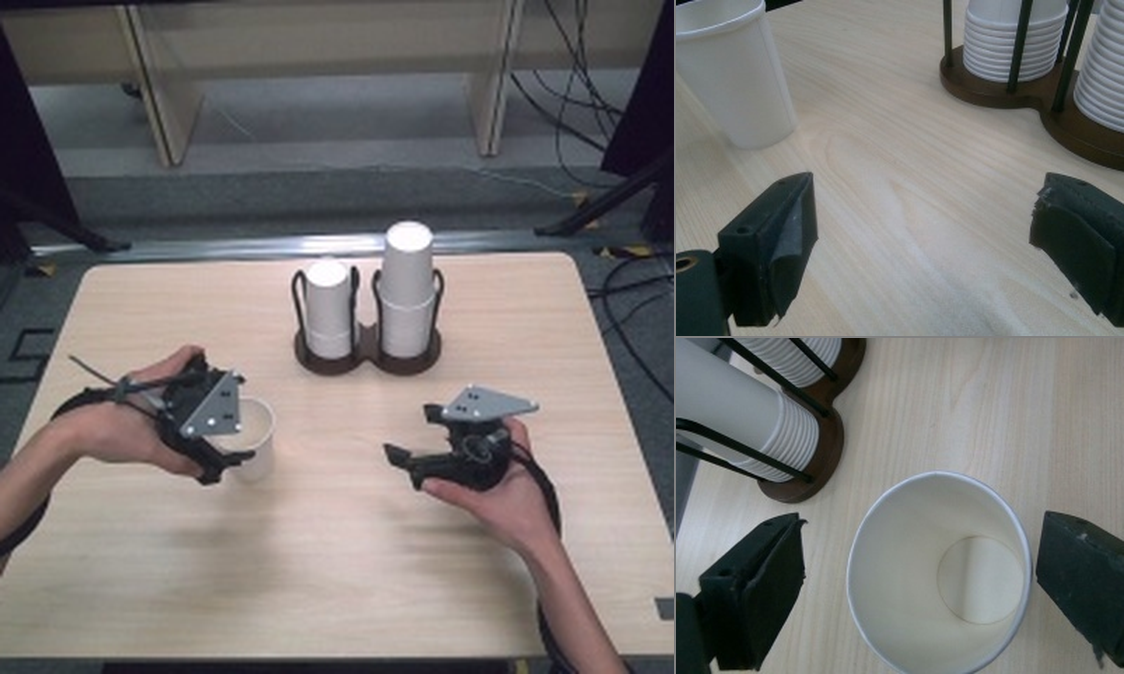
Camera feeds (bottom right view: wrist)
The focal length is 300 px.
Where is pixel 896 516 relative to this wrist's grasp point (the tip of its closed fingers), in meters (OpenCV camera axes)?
(-0.010, -0.003, 0.025)

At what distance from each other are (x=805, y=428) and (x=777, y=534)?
19.9cm

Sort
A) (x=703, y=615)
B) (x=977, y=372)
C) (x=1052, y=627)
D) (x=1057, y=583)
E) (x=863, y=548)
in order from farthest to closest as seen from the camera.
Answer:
(x=977, y=372) > (x=1052, y=627) > (x=863, y=548) > (x=1057, y=583) > (x=703, y=615)

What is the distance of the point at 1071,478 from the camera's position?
0.181m

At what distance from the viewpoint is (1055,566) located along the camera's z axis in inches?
3.26

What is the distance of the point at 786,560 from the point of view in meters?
0.081

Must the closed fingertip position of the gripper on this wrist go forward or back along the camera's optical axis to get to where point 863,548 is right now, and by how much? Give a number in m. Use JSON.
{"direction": "forward", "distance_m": 0.021}

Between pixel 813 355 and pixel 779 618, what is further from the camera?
pixel 813 355

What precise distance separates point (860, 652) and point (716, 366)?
0.218 meters

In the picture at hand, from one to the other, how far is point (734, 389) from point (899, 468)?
129 mm

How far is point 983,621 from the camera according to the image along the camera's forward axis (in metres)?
0.183

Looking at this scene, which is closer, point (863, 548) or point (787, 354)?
point (863, 548)

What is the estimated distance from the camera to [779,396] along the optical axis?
0.796ft

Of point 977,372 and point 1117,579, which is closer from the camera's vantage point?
point 1117,579

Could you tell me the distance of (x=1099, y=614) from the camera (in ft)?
0.229

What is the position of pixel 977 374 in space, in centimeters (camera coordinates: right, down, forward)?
(5.9, -9.9, 22.9)

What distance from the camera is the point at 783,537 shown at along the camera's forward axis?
81 mm

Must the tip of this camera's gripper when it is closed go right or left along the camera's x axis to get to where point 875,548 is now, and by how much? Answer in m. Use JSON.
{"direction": "left", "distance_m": 0.020}

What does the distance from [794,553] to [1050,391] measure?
0.195 m

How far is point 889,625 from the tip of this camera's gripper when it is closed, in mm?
50

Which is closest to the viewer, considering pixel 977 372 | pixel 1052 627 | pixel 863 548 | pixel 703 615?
pixel 703 615

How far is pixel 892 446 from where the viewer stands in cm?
24.9

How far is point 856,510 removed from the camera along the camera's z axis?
0.248 m

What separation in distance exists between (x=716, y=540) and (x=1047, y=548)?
0.340m

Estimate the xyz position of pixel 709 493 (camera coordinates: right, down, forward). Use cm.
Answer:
(-22.5, -1.6, 35.4)

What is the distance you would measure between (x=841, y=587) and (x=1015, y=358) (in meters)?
0.214

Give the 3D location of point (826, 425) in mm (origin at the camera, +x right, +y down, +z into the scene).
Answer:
(-67, -73, 275)
